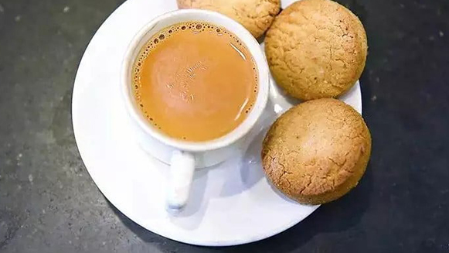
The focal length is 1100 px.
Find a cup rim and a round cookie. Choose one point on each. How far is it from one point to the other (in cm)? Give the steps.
Cup rim: pixel (221, 22), depth ≈ 52.8 cm
Round cookie: pixel (317, 151), depth ≈ 52.7 cm
Gap across the image ≈ 7.7 cm
Depth gap = 52.8 - 52.7 = 0.1 cm
Straight-line distance = sqrt(gap across the image^2 + depth gap^2) = sqrt(7.7^2 + 0.1^2) = 7.7 cm
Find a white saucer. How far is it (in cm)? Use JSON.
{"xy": [144, 176], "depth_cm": 54.1}
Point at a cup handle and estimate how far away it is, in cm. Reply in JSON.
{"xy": [180, 179], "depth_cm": 49.2}
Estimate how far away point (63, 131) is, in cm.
59.2
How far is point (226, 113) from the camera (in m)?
0.52
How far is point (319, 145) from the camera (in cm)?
52.8
